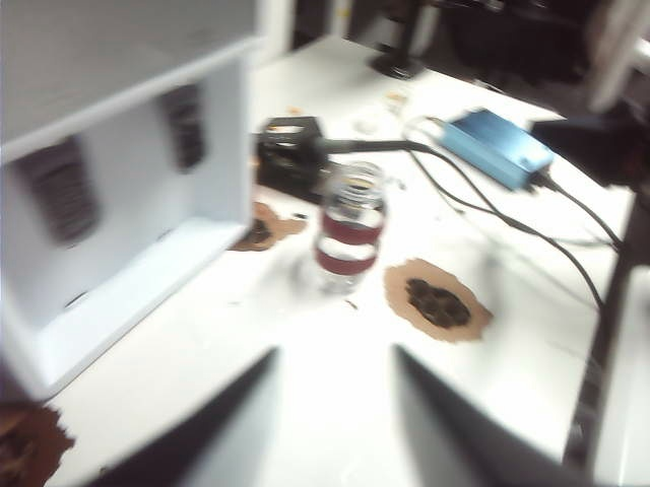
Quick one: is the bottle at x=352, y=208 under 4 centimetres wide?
nope
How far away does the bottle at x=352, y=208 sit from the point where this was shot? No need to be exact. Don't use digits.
thirty-nine centimetres
